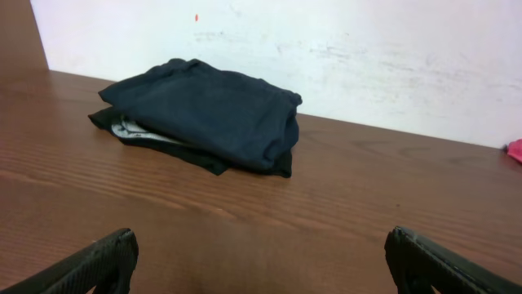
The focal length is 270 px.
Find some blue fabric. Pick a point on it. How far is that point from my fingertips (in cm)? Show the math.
Where the fingertips would meet: at (260, 241), depth ~ 9.5 cm
Blue fabric: at (214, 107), depth ~ 36.5 cm
Forward = object depth - fingertip depth = 36.5 - 9.5 = 27.0 cm
Right of the fingertips ~ -6.6 cm
Down from the fingertips ~ -8.9 cm
Total distance = sqrt(forward**2 + right**2 + down**2) = sqrt(27.0**2 + (-6.6)**2 + (-8.9)**2) = 29.2 cm
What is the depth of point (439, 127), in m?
0.609
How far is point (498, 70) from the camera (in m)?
0.535
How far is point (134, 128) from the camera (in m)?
0.378
